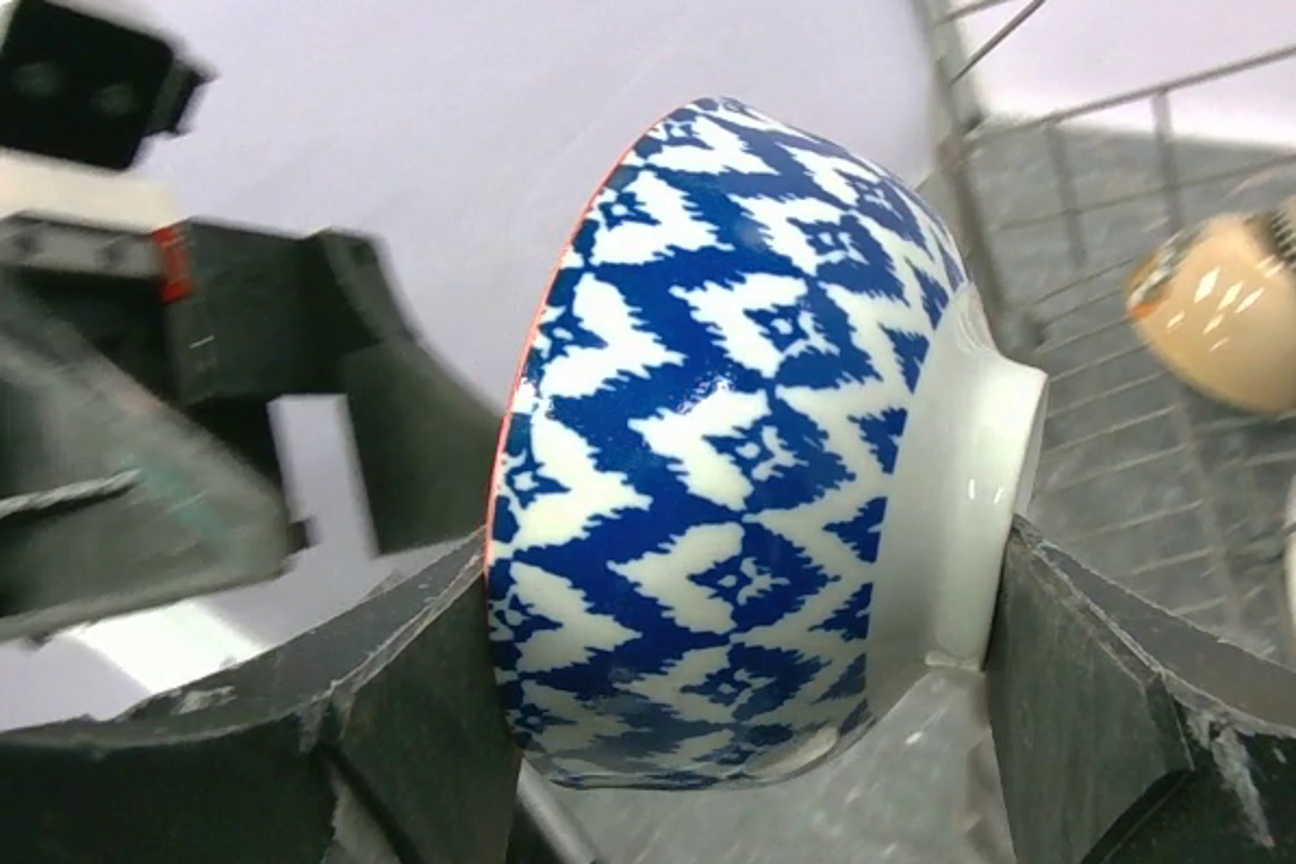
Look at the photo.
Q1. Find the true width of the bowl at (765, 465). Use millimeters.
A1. 66 mm

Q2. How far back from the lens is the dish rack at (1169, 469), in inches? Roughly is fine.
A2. 22 in

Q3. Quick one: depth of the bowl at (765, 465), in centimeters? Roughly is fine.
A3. 11 cm

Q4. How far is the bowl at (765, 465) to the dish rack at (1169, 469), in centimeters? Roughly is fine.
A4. 50 cm

